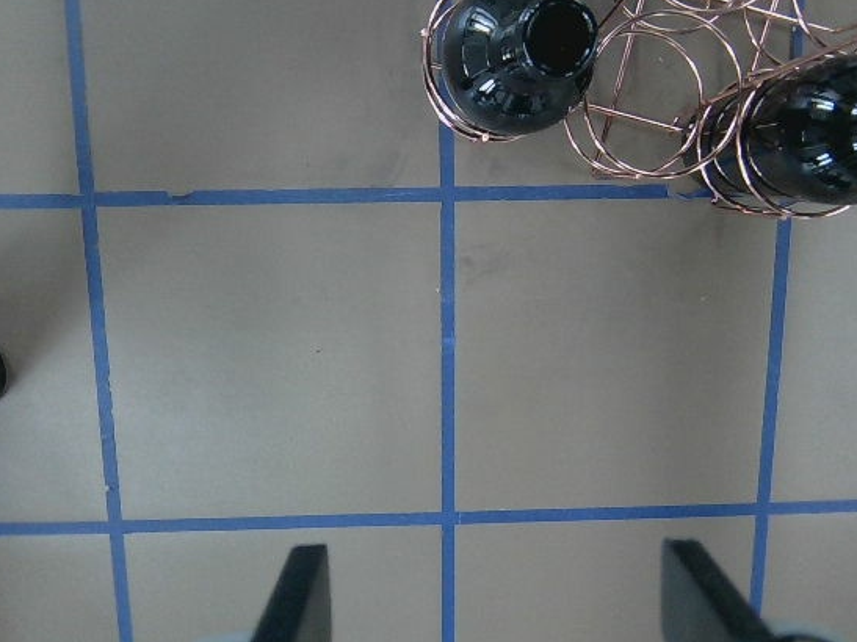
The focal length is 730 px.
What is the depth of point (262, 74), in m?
0.484
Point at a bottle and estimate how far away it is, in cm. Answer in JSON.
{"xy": [517, 47], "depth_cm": 24.9}
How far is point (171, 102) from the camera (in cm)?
48.6
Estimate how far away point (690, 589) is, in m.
0.131
